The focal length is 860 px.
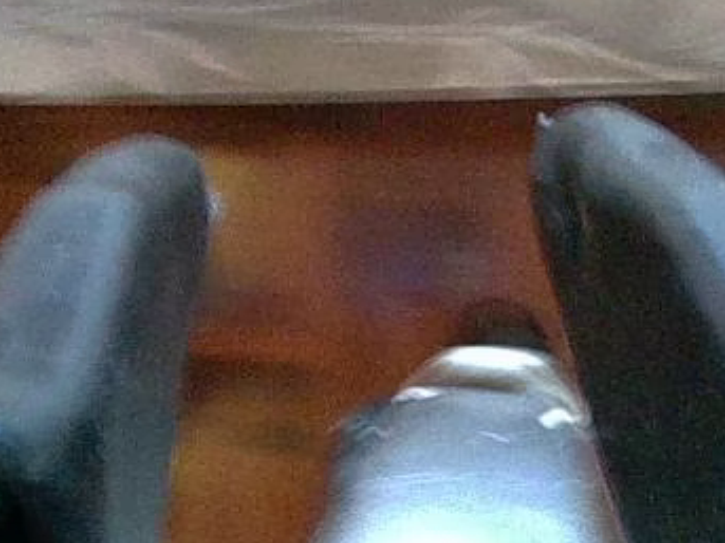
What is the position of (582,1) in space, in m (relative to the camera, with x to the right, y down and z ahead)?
(0.084, -0.104, 0.328)

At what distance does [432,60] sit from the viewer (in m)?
0.369

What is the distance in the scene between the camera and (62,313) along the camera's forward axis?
2.36 inches

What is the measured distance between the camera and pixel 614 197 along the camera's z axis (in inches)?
3.00

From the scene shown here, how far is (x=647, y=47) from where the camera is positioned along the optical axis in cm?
36.4

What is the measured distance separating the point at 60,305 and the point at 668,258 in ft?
0.152

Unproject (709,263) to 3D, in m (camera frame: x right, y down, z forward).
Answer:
(0.026, -0.001, 0.063)

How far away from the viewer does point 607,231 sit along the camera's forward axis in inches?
3.06

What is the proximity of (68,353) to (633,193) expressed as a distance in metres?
0.048

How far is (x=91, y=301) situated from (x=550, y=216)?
5.3 cm

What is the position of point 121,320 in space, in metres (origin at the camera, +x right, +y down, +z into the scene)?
(-0.018, 0.004, 0.062)

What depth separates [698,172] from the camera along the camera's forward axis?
7.4cm

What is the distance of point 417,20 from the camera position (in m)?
0.337

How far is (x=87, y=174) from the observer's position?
76mm

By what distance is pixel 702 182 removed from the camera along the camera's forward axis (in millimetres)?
72
